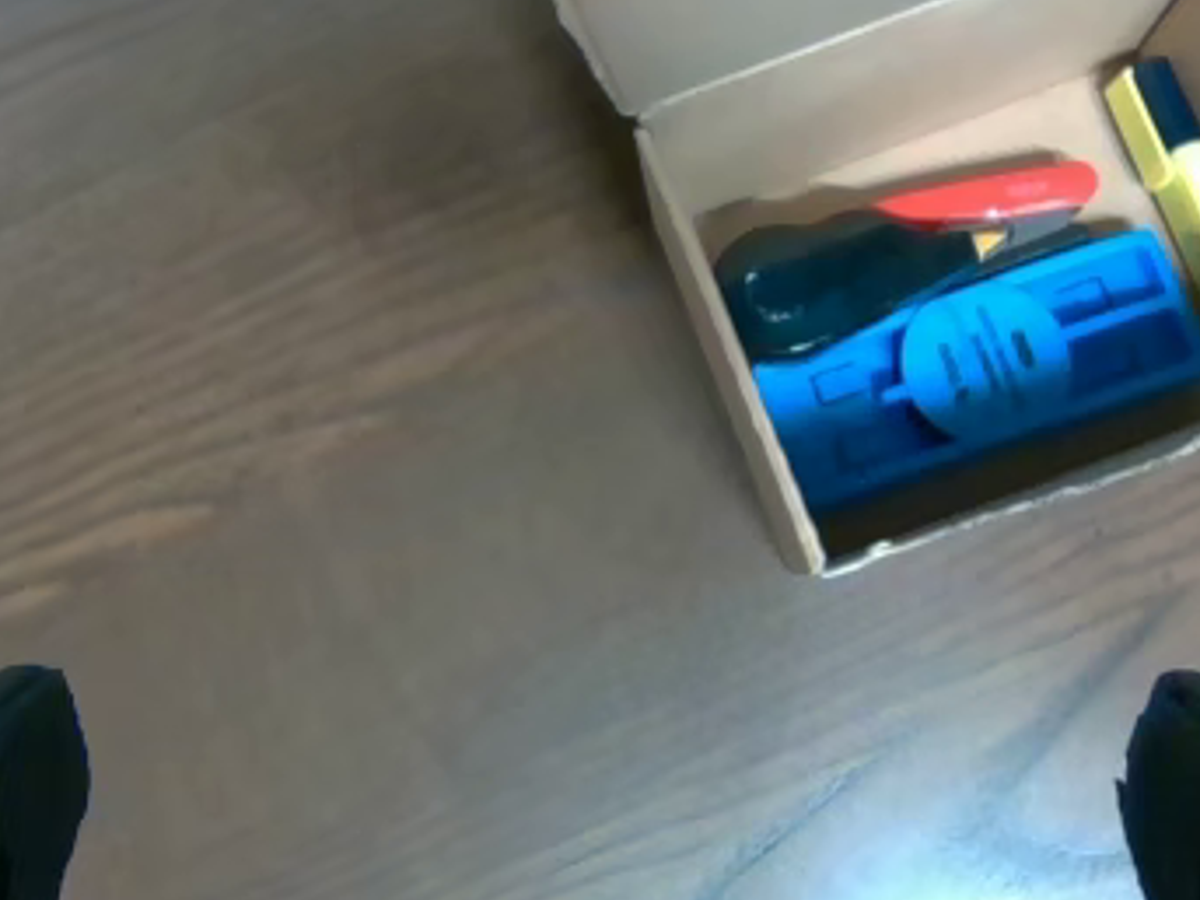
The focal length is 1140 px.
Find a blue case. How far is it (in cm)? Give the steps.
Position in the image: (1061, 341)
Edge pixels: (959, 291), (1010, 440)
Span in the image = sqrt((1010 - 959)^2 + (440 - 291)^2) = 157 px
True span ≈ 5.1 cm
Distance = focal length * true span / span in the image = 1140 * 5.1 / 157 = 37.0 cm
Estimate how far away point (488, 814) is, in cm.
38.2
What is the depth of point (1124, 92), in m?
0.392
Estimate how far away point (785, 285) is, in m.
0.369
